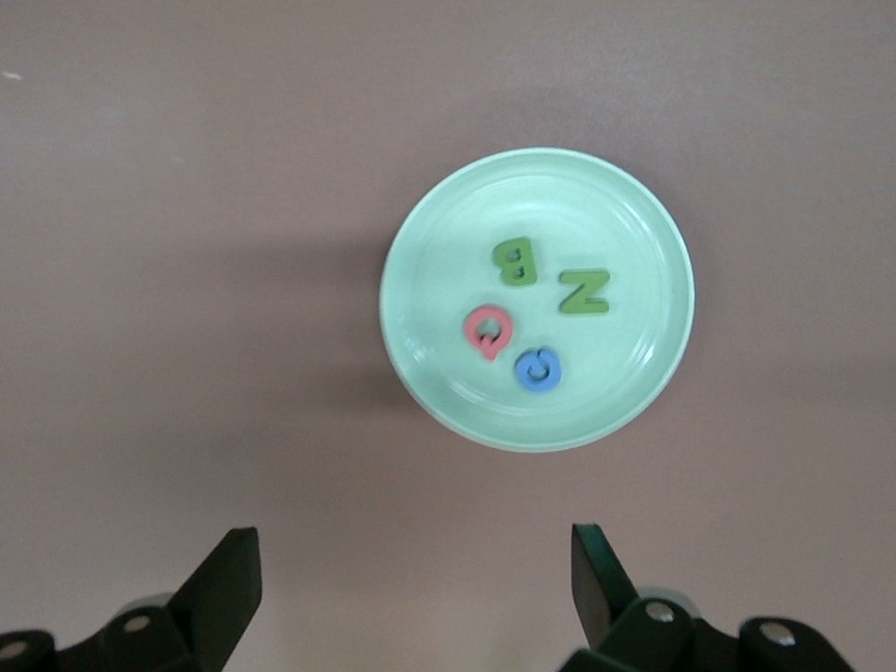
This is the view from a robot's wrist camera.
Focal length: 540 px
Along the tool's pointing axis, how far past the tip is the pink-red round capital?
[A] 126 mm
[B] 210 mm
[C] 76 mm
[B] 210 mm
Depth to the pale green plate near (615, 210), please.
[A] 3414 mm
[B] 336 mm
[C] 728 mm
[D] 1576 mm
[B] 336 mm
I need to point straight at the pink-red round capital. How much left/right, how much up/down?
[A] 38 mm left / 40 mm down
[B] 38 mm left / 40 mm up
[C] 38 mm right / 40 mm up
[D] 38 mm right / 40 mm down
[C] 38 mm right / 40 mm up
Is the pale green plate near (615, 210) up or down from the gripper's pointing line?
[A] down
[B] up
[B] up
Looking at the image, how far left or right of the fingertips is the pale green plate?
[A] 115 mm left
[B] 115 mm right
[B] 115 mm right
